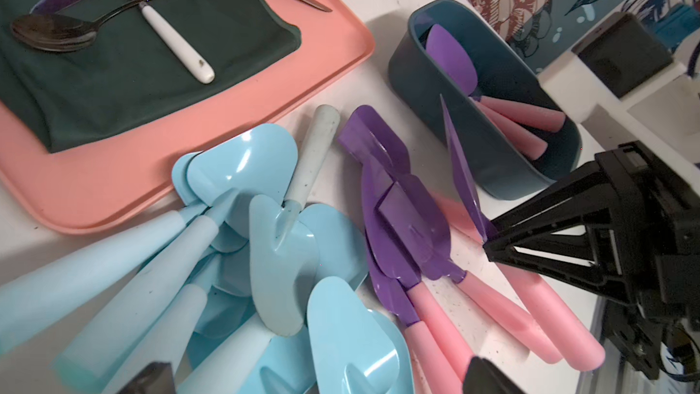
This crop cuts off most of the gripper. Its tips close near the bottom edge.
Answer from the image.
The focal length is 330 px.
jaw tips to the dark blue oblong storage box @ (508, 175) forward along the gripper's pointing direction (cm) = 25.9
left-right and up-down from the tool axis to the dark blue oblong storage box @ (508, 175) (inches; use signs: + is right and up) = 8.0, -2.4
